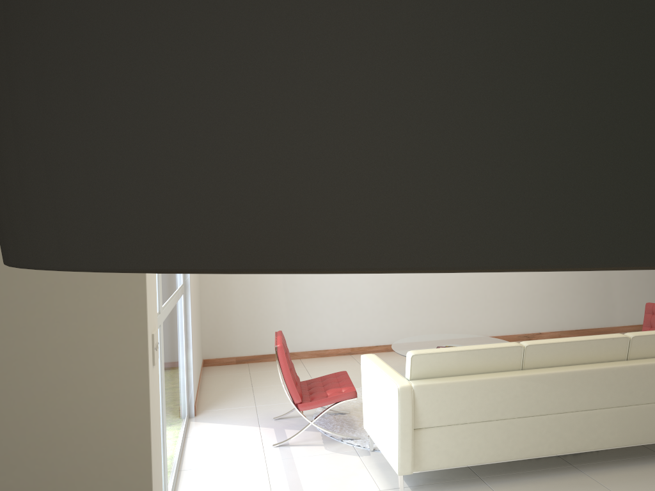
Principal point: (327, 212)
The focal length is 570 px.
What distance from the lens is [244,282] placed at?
24.9 ft

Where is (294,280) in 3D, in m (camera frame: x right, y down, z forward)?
(-0.45, 0.93, 7.71)

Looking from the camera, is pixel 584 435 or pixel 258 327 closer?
pixel 584 435

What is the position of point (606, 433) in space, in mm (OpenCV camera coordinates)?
(1885, 1501, 3832)

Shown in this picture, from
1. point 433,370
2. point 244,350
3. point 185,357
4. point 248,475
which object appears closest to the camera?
point 433,370

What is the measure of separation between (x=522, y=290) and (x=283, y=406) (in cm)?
432

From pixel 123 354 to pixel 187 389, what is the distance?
152 inches

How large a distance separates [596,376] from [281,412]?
2895 millimetres

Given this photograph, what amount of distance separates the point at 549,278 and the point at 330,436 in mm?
4979

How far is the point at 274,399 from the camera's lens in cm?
584

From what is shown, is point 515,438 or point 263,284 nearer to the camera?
point 515,438

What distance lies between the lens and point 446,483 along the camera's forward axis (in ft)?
12.4

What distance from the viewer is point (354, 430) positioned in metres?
4.83

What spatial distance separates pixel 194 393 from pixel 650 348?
390 cm

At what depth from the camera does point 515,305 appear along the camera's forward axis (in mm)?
8276

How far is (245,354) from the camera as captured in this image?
7.55 metres

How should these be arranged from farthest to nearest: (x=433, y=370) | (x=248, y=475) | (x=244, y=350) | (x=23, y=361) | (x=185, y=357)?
(x=244, y=350), (x=185, y=357), (x=248, y=475), (x=433, y=370), (x=23, y=361)

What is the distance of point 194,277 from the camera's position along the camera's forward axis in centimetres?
626

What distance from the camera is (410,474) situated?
141 inches

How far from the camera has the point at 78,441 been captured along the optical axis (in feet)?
5.70

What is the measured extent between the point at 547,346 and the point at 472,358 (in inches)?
20.7

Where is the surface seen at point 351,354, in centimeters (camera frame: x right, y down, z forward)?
(33, 196, 780)

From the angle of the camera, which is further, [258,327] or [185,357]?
[258,327]
